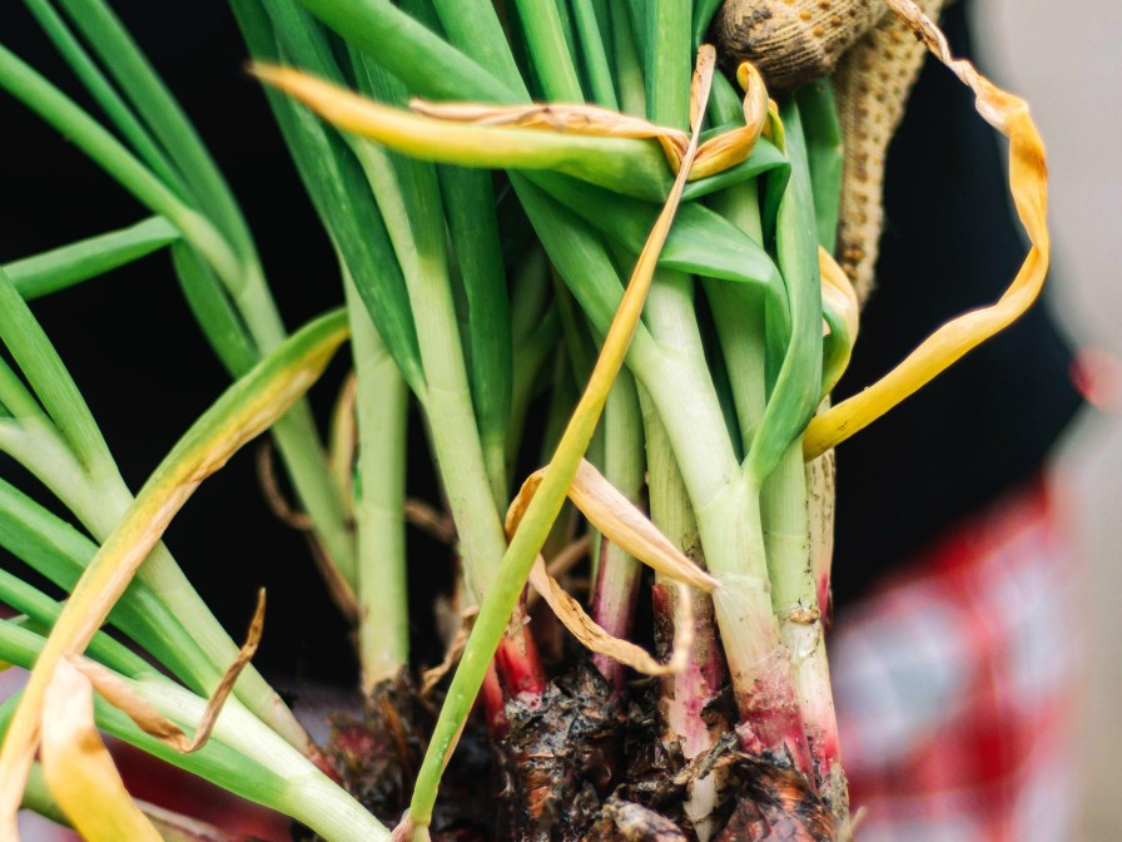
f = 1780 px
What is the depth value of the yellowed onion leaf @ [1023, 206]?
19 in
